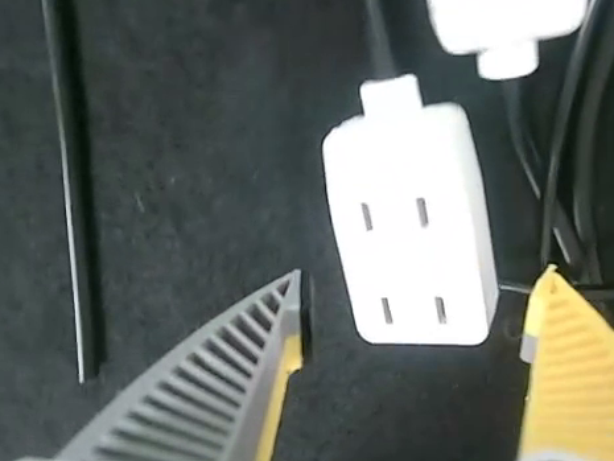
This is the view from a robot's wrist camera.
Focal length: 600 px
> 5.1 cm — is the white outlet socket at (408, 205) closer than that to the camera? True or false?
False.
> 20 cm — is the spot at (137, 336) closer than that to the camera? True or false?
True.
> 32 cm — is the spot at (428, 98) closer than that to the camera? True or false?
True.
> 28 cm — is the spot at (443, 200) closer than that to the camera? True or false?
True.
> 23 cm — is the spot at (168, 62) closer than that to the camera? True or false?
True.
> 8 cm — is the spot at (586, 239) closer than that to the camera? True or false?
False.
